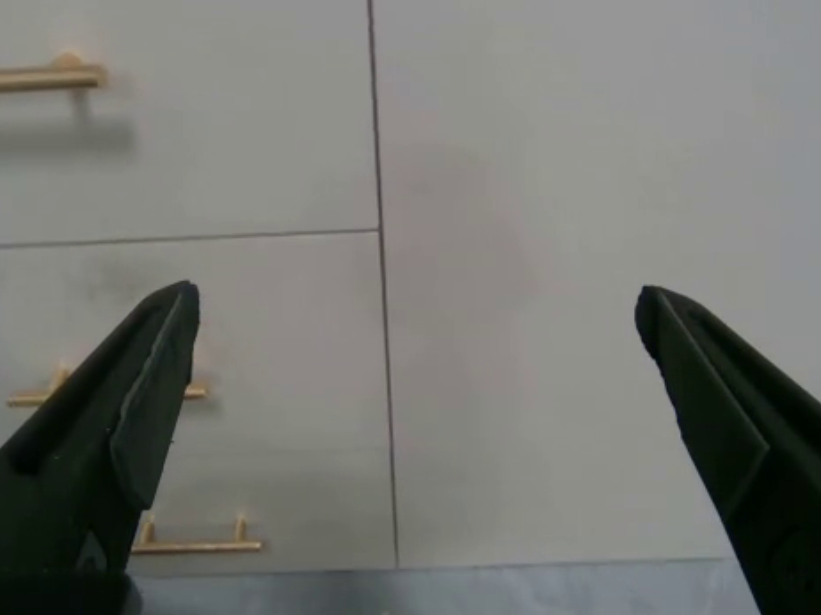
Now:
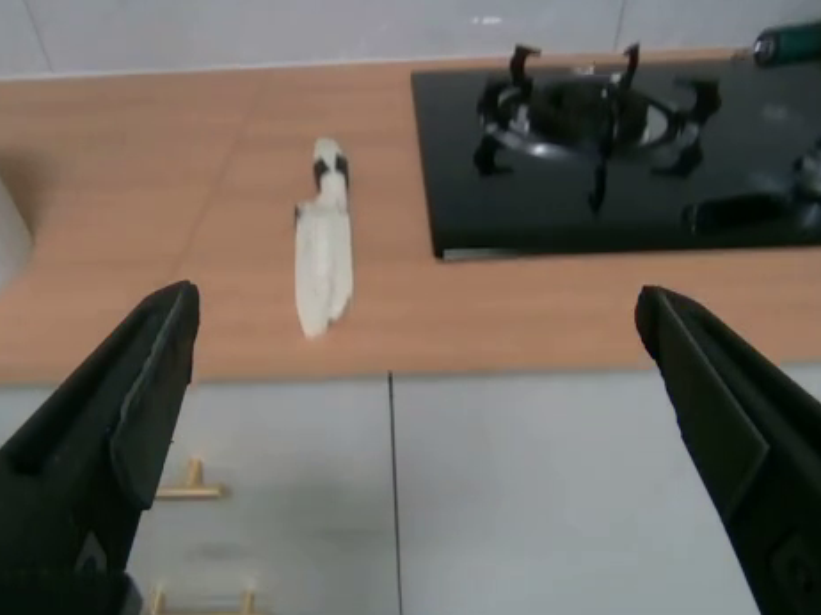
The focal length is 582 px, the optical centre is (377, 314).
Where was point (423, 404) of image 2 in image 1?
out of view
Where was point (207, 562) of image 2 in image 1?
hidden
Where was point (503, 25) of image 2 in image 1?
out of view
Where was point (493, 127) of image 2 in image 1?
out of view
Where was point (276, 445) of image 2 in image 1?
[187, 68]
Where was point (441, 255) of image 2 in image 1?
out of view
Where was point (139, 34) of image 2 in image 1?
out of view
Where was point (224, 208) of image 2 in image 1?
out of view
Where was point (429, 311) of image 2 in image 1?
out of view
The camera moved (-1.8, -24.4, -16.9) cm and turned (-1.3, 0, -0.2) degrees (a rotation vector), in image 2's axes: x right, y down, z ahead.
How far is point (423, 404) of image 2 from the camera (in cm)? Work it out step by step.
In image 1: out of view, so can't triangulate
Depth by eye ≈ 42.4 cm
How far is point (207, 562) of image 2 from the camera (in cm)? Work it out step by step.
In image 1: hidden, so can't triangulate
Depth by eye ≈ 62.1 cm
